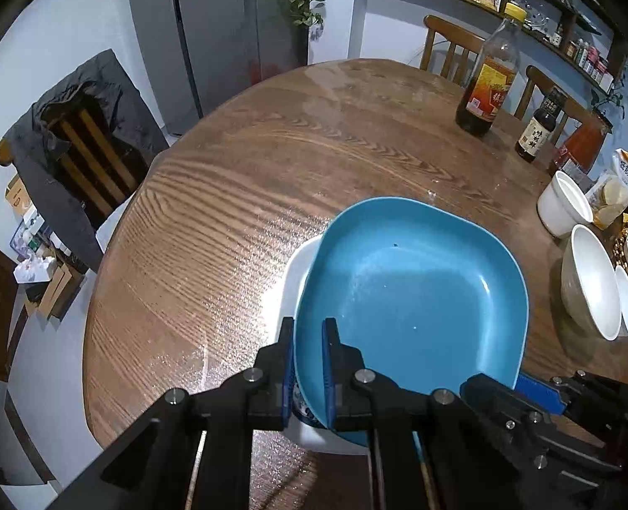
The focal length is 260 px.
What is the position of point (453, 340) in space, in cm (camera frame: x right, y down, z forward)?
(8.0, 4.8, 12.5)

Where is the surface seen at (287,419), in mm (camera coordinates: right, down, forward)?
(-8, 50, 66)

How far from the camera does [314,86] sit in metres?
0.356

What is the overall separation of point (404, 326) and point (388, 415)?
76 millimetres

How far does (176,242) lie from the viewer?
0.206 metres

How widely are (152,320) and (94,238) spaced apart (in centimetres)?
64.1

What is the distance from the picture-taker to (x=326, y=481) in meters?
0.122

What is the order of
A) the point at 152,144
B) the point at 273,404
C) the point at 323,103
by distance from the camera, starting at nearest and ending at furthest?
the point at 273,404 < the point at 323,103 < the point at 152,144

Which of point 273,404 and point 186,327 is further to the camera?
point 186,327

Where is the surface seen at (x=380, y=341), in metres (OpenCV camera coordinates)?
(0.035, 0.045, 0.124)

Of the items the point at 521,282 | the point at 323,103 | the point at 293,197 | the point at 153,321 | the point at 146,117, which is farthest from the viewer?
the point at 146,117

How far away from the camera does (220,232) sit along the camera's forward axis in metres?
0.212

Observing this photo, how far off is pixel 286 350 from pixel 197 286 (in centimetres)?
12.6

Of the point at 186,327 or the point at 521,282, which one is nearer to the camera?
the point at 521,282

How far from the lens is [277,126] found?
290mm

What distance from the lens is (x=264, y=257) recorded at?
0.663 ft

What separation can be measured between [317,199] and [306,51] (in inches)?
53.91

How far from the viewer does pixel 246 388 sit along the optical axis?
70 mm

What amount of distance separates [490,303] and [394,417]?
0.114 metres

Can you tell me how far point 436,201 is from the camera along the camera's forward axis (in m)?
0.241

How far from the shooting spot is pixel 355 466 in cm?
12.8

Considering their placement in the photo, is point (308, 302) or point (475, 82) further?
point (475, 82)

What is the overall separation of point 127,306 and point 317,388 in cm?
17.7
